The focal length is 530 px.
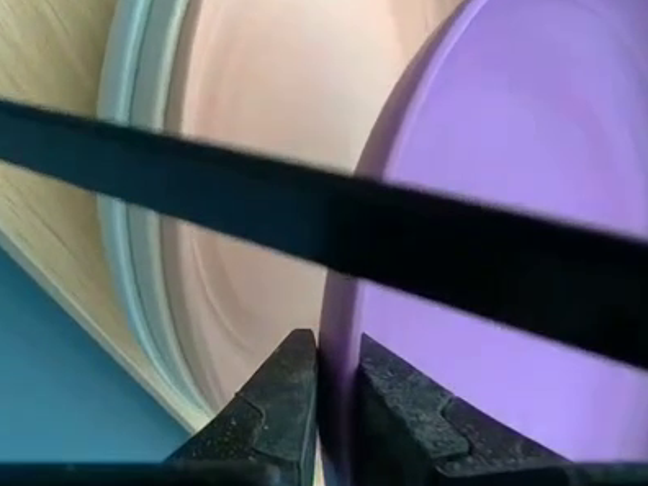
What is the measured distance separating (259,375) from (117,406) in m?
0.168

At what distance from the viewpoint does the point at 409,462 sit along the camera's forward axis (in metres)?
0.063

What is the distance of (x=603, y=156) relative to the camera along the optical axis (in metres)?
0.172

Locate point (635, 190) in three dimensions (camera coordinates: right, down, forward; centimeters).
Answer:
(10.0, -1.7, 18.1)

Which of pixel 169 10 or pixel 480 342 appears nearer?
pixel 169 10

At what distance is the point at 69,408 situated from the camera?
0.640 feet

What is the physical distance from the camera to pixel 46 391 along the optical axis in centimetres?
18.4

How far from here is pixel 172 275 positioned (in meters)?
0.115

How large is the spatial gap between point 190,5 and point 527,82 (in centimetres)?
9.0

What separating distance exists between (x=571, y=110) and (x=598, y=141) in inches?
0.68

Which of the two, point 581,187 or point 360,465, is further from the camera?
point 581,187

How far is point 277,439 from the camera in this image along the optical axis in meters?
0.061

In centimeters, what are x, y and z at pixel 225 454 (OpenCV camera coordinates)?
(-1.1, 2.4, 5.7)

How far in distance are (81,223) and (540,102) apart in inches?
4.95

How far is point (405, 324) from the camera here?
12.9 centimetres

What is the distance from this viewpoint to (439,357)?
0.453 feet

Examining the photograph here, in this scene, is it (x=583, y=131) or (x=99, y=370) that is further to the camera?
(x=99, y=370)
